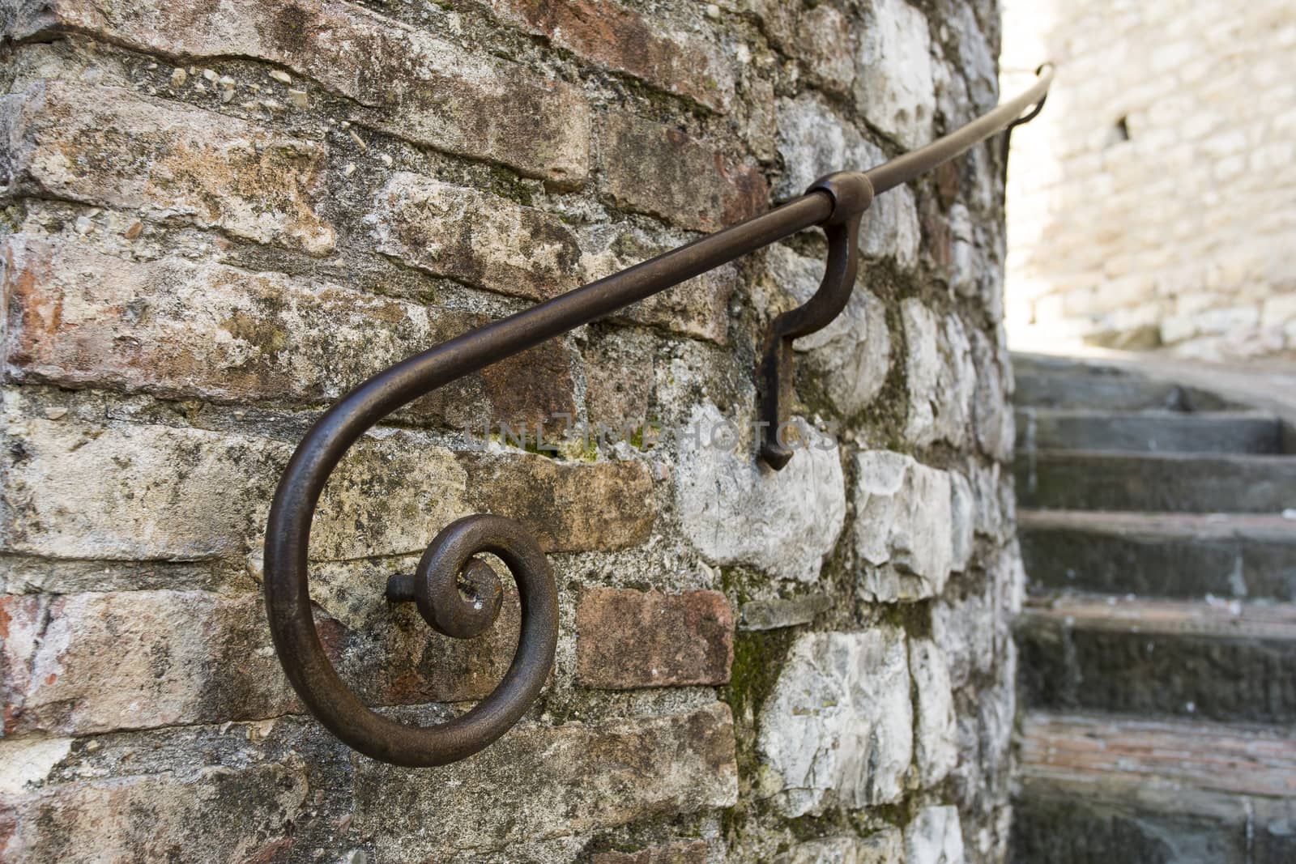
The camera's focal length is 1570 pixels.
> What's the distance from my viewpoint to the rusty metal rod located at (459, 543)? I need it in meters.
About 1.376 meters
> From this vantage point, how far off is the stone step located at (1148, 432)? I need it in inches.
About 153.6 inches
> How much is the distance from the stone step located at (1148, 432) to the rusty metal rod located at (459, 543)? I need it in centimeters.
About 289.5 centimeters
